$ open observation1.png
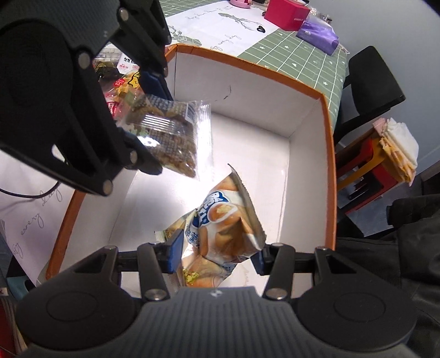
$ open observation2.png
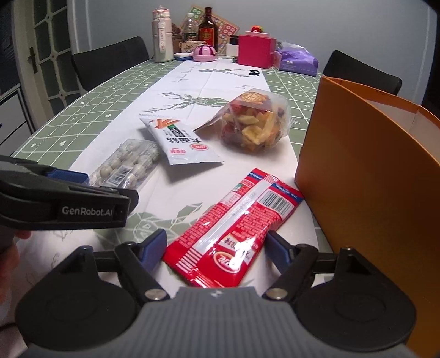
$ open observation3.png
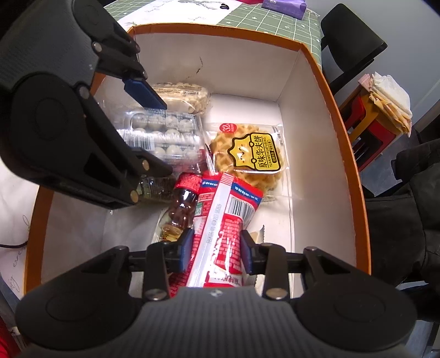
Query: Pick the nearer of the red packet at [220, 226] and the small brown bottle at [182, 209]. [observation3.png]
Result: The red packet
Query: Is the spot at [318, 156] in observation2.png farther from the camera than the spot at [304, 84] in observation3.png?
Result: No
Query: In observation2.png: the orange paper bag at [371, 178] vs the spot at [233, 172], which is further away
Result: The spot at [233, 172]
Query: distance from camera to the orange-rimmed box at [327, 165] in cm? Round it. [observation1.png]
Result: About 19 cm
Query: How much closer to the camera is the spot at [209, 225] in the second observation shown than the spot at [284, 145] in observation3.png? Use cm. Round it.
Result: 10 cm
